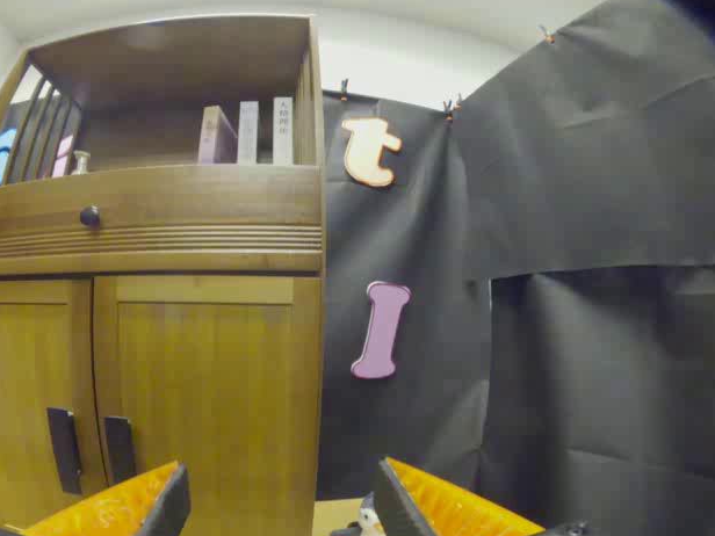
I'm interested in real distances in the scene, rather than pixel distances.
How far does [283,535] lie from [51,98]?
1.077 m

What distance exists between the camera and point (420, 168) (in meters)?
1.174

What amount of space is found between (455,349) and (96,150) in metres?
1.192

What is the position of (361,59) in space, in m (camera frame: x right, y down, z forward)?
(0.064, -0.877, 1.176)

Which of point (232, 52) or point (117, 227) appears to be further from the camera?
point (232, 52)

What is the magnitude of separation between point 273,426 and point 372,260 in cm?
71.0

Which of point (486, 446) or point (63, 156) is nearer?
point (63, 156)

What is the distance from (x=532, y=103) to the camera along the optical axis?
85.6 cm

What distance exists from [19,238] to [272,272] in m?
0.355

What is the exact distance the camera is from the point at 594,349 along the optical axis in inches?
26.06

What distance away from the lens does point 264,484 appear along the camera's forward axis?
1.278 ft

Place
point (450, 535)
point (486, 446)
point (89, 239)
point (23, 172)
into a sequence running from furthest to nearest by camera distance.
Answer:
point (486, 446) > point (23, 172) > point (89, 239) > point (450, 535)

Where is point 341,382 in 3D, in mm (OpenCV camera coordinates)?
(-36, 355, 976)

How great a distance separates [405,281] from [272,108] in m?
0.642

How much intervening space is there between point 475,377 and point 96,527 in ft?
3.838

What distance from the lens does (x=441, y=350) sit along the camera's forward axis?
108.7cm

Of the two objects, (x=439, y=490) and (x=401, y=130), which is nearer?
(x=439, y=490)

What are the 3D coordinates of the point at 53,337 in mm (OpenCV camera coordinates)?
(-377, 86, 343)

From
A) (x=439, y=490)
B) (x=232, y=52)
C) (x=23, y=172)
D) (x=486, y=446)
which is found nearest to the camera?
(x=439, y=490)

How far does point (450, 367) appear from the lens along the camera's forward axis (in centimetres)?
108.4

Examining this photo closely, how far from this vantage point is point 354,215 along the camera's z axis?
1.058 metres

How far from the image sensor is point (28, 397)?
1.039ft

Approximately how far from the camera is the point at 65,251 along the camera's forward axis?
0.359 metres
